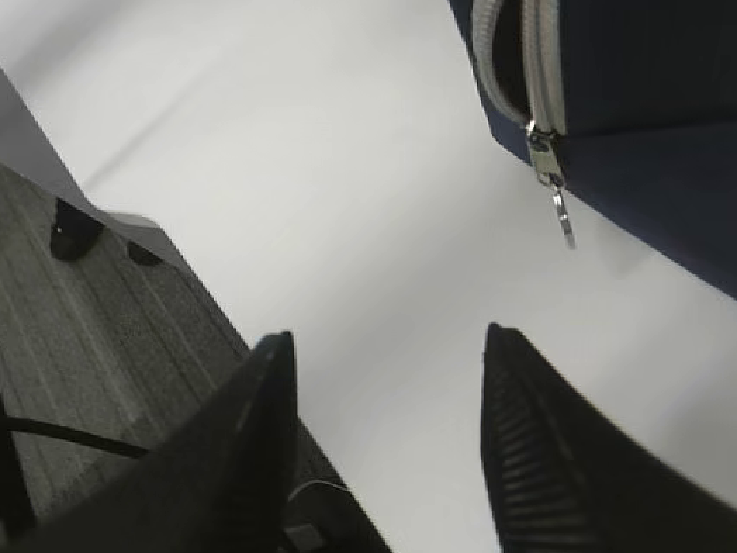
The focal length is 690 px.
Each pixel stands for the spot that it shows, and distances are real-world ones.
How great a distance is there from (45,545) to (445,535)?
8.39 inches

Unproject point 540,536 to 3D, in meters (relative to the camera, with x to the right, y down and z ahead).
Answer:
(0.021, 0.031, 0.085)

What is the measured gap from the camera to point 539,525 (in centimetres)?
8.6

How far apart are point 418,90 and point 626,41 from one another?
210 millimetres

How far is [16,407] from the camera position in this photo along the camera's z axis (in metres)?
1.613

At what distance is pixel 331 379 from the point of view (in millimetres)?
305

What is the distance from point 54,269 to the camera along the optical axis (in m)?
1.756

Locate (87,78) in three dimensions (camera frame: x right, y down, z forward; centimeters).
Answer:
(-19.6, -13.9, 48.6)

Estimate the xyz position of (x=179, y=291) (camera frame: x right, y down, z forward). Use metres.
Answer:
(-0.417, 0.033, 1.548)

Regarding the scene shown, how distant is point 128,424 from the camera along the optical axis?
145.8 centimetres

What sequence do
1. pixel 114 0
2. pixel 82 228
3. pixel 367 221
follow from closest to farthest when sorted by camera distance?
pixel 367 221
pixel 114 0
pixel 82 228

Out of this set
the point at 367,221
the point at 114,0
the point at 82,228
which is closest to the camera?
the point at 367,221

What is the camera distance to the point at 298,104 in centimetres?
38.6

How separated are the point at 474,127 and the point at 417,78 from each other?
0.165ft

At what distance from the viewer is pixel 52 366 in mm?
1618

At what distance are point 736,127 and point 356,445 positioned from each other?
0.609ft

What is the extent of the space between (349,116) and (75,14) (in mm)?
294

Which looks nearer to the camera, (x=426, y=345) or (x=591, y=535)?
(x=591, y=535)

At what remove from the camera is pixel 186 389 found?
4.701 ft

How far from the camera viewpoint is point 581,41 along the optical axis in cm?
15.0

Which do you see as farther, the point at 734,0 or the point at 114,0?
the point at 114,0

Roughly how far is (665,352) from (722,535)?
0.202m
